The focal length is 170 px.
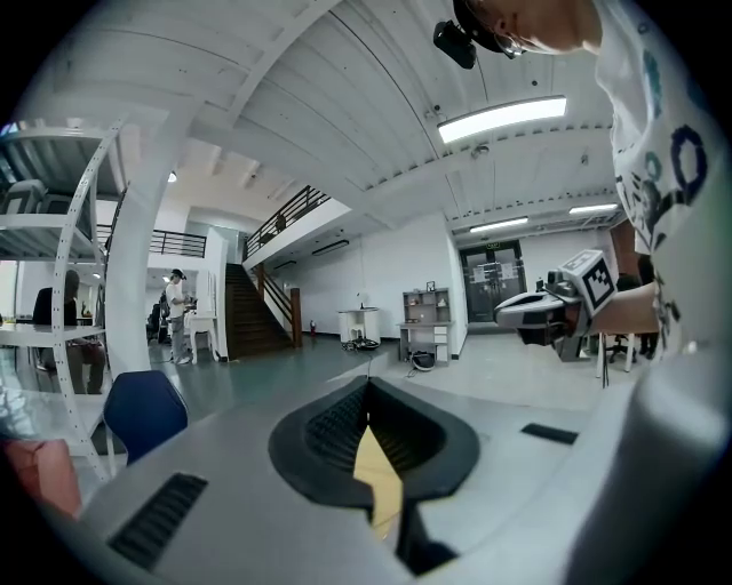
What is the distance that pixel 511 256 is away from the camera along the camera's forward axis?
4079 mm

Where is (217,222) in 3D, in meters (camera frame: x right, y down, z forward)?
(-5.748, -2.761, 5.325)

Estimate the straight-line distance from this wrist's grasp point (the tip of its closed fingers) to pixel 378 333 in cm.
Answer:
332.5

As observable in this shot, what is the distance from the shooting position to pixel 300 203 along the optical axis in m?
4.068

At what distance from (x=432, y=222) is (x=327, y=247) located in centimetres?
236.3

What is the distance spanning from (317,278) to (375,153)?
3735 mm

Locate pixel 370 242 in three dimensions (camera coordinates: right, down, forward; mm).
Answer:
(144, -1159, 3950)

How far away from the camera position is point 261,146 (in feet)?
4.060

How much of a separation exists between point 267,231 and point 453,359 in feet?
21.230

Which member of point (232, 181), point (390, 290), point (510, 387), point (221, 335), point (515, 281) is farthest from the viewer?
point (232, 181)

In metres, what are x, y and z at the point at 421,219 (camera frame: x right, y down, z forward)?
(1.173, -1.474, 3.267)

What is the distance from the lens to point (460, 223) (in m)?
3.467

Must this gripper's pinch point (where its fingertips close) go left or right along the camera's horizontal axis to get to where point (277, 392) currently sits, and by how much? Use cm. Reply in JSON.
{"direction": "left", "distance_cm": 87.7}

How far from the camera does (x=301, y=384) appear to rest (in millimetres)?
1695

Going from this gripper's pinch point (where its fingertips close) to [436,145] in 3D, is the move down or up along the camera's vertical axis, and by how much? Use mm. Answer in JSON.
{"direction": "up", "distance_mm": 1797}

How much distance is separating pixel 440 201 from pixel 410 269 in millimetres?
1418

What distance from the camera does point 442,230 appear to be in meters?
3.042

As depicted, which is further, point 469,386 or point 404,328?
point 404,328

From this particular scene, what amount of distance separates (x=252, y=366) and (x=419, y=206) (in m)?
3.937

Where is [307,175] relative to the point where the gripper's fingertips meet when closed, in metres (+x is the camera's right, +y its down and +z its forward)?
(-0.680, -1.441, 1.653)

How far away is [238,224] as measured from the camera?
6019 mm

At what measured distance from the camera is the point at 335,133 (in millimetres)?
1427

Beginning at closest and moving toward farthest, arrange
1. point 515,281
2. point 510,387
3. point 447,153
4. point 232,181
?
1. point 510,387
2. point 447,153
3. point 515,281
4. point 232,181

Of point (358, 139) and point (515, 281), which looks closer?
point (358, 139)

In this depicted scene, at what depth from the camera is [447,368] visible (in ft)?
8.020

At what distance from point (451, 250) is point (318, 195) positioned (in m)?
3.101

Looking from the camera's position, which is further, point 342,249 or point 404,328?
point 342,249
